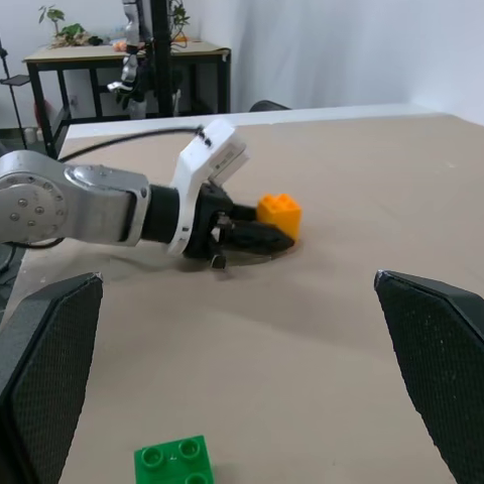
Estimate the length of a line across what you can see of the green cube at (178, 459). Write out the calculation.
Physical size ~ 3.2 cm
Edge pixels: (134, 459), (210, 459)
Size in the image = 210 - 134 = 76 px
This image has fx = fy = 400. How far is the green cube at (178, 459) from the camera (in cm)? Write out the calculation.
Depth = focal length * physical size / size in the image = 400 * 3.2 / 76 = 16.8 cm
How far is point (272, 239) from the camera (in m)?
0.356
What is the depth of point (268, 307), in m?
0.304
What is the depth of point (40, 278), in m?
0.345
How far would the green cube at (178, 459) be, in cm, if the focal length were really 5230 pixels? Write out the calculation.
Depth = focal length * physical size / size in the image = 5230 * 3.2 / 76 = 220.2 cm
